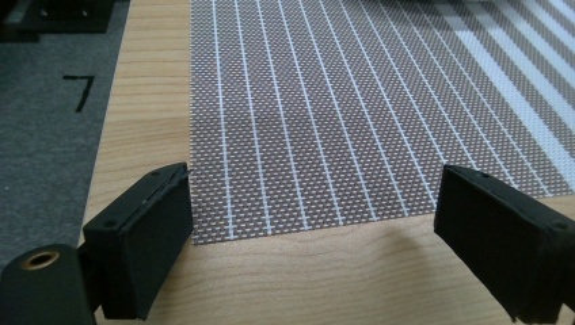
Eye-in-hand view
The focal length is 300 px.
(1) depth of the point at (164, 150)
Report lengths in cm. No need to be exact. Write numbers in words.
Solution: eleven centimetres
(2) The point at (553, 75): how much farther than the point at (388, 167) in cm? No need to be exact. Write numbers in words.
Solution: four centimetres
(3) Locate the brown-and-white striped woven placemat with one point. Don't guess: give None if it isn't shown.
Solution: (319, 115)
